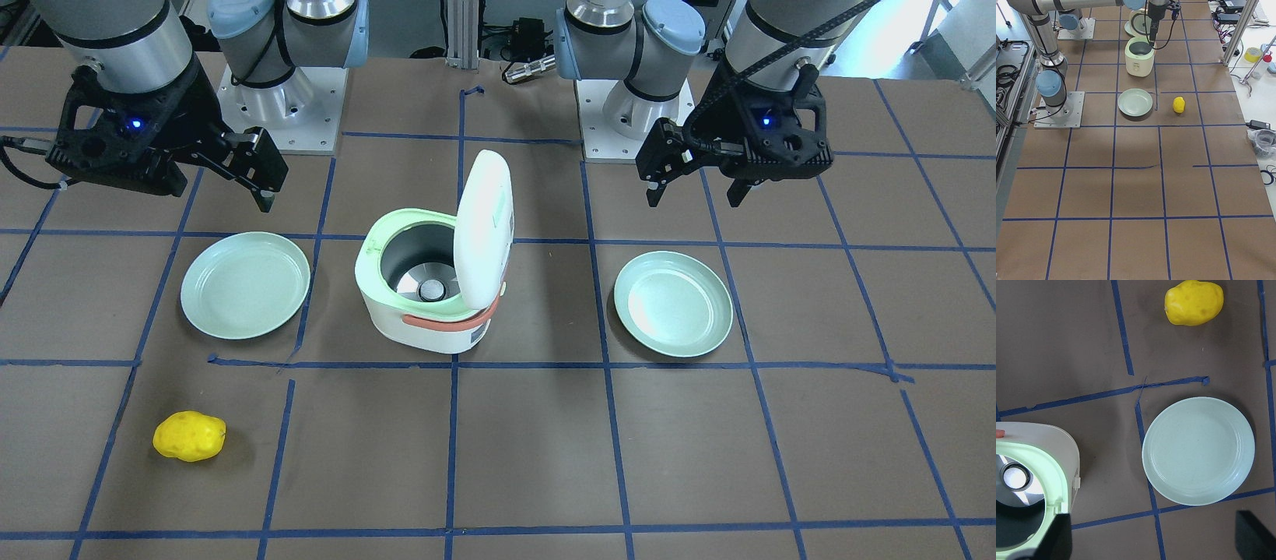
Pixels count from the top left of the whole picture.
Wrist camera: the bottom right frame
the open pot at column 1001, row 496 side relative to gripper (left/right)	left
